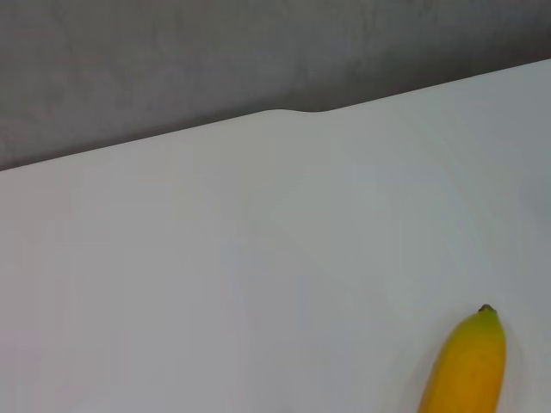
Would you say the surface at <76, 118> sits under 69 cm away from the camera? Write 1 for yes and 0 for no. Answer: 1
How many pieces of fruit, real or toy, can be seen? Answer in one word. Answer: One
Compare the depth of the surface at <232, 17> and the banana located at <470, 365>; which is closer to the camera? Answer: The banana located at <470, 365>
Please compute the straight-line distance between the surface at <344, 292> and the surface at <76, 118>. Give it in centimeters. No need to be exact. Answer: Approx. 32 cm
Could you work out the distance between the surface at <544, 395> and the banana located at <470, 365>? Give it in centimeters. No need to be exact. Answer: Approx. 5 cm
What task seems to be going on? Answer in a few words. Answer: Perhaps picking up the yellow fruit
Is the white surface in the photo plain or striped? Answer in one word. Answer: Plain
